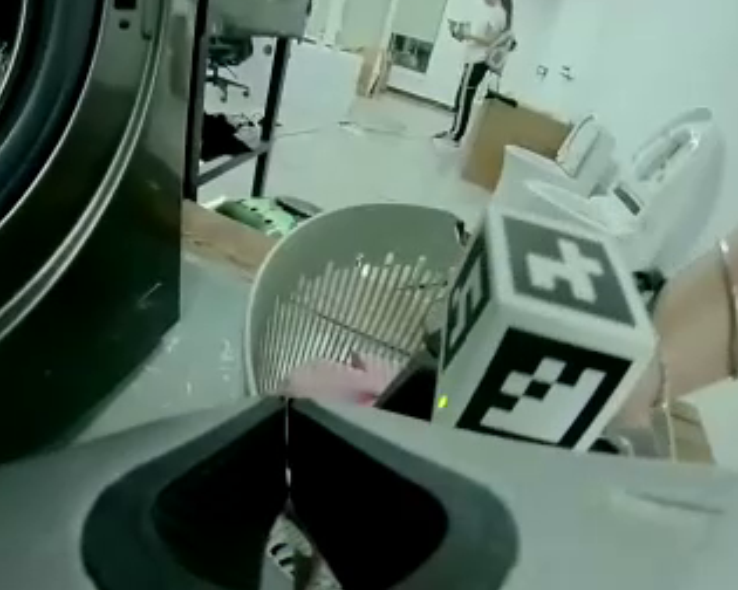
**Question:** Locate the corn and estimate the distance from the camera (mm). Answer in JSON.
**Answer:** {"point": null, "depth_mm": null}

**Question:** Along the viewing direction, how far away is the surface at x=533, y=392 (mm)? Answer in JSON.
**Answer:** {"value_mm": 129}

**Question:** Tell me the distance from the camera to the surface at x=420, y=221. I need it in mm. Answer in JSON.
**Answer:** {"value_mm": 376}

